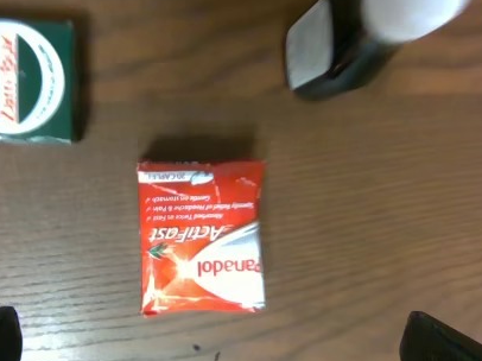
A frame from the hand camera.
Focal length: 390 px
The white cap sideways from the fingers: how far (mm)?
70 to the right
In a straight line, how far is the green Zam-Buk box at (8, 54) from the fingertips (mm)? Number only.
177
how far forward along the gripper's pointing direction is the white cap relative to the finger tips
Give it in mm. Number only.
83
